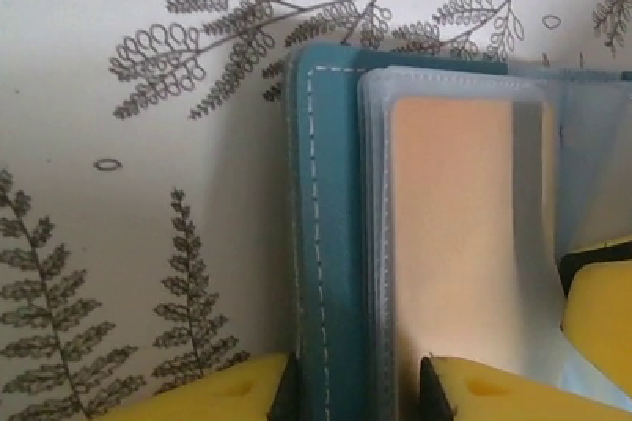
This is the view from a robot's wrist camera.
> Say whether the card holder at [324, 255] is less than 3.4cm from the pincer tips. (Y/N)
Y
